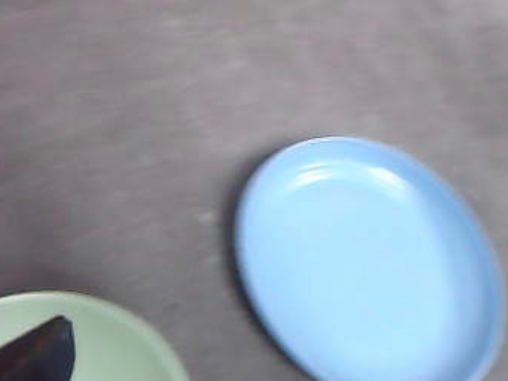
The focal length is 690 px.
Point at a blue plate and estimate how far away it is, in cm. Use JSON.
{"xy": [369, 267], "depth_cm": 49.1}
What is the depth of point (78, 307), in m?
0.345
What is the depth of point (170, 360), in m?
0.353
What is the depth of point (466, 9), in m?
0.740
